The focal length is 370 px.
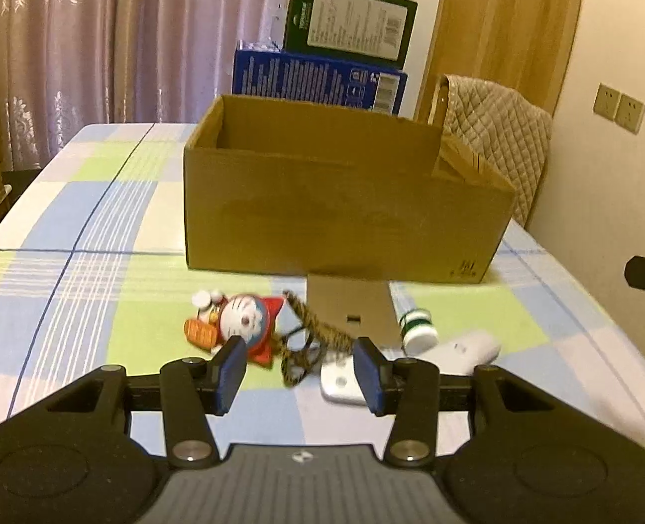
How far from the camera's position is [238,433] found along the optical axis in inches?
9.08

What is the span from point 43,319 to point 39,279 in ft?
0.202

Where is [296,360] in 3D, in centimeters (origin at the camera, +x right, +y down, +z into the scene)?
(-2.0, 7.7, 28.5)

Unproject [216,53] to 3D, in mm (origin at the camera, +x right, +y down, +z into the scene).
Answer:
(-421, -849, 1301)

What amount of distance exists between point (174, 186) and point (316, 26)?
12.69 inches

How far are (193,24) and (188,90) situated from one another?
11.32 inches

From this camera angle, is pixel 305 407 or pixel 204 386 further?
pixel 305 407

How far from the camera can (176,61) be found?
1.275m

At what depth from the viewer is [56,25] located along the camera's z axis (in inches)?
38.94

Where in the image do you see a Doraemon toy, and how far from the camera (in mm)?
(239,323), 263 mm

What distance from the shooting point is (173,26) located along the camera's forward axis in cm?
117.5

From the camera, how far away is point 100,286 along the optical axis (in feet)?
1.031

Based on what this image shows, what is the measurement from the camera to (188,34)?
122.4 centimetres

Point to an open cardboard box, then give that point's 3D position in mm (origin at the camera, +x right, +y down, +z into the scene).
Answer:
[340,216], at (16, -42, 341)

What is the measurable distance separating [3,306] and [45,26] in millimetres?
1482

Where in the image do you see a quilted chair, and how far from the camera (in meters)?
(494, 136), 0.851 meters

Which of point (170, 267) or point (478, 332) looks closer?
point (478, 332)

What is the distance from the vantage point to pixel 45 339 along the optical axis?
247 millimetres

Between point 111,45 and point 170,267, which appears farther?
point 111,45

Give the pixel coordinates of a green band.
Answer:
(418,329)

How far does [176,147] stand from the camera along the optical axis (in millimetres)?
607
